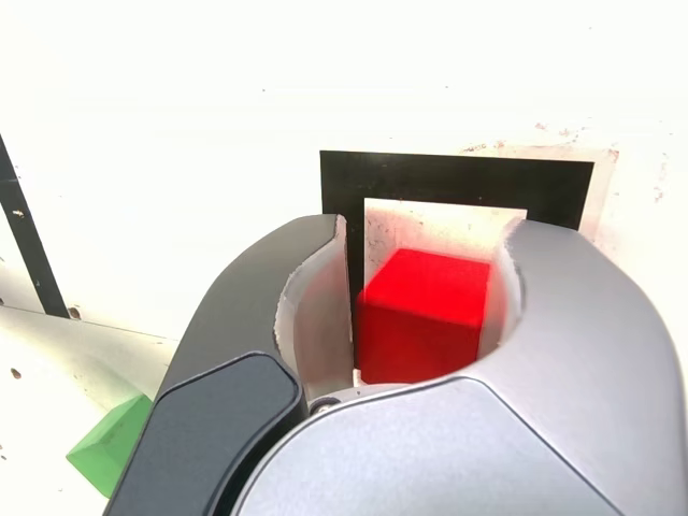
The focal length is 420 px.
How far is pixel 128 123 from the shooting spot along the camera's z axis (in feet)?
0.61

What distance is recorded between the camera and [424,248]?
0.17 metres

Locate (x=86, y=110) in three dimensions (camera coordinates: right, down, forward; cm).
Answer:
(-11.6, -6.8, 19.0)

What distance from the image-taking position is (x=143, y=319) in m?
0.24

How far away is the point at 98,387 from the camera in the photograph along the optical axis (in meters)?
0.28

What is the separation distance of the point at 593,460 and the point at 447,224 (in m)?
0.12

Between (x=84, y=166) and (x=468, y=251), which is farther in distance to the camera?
(x=84, y=166)

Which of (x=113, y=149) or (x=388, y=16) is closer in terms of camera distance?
(x=388, y=16)

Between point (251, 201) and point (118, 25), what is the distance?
87 millimetres

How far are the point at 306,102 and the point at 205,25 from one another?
0.05m

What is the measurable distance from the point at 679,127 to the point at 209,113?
0.17 meters

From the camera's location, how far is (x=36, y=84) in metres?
0.19

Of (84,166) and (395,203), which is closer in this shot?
(395,203)

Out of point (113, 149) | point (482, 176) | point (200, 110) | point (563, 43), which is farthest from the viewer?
point (113, 149)

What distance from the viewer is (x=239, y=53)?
0.520 feet

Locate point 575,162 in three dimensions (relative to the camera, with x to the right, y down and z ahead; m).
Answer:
(0.080, -0.032, 0.141)

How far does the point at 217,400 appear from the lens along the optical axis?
68 millimetres

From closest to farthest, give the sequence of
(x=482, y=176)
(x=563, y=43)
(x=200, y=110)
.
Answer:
(x=563, y=43) → (x=482, y=176) → (x=200, y=110)

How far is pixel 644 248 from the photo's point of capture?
5.75 inches

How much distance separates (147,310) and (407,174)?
0.540 feet

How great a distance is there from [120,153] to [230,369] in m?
0.16

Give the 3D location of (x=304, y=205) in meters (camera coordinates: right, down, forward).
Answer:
(-0.015, -0.022, 0.178)

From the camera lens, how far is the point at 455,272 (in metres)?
0.15
